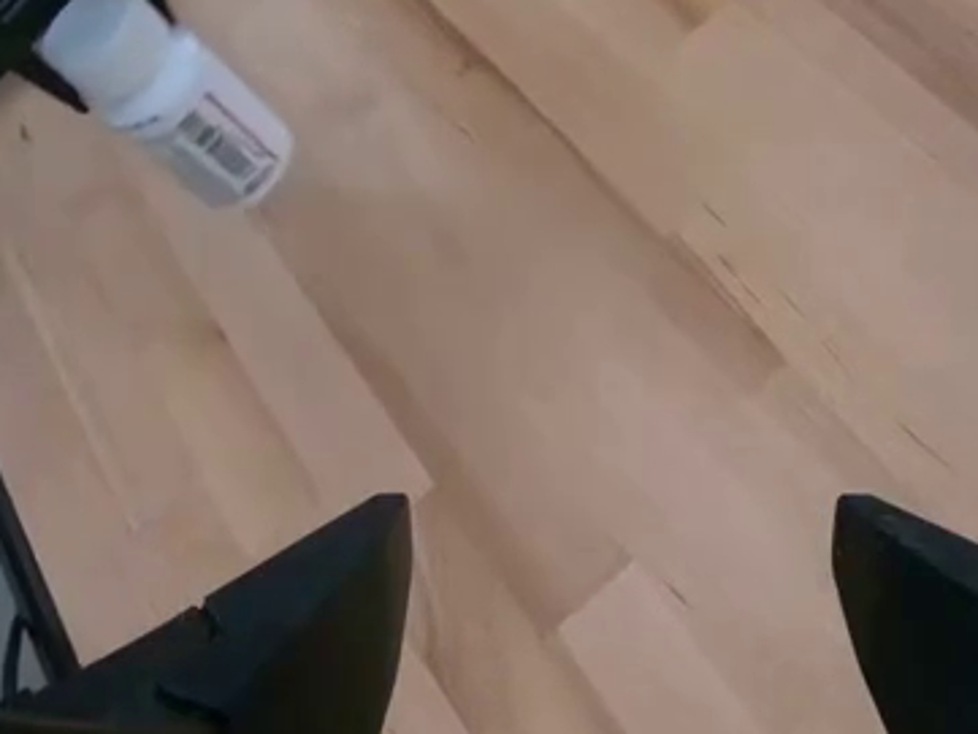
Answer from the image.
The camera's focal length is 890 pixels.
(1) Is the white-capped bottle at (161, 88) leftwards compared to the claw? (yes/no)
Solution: Yes.
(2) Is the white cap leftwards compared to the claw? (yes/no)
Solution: Yes.
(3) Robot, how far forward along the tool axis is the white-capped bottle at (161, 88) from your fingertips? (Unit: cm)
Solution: 26.0
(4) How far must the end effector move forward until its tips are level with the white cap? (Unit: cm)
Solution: 24.9
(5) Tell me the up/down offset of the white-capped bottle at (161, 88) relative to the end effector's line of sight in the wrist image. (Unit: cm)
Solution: up 4.1
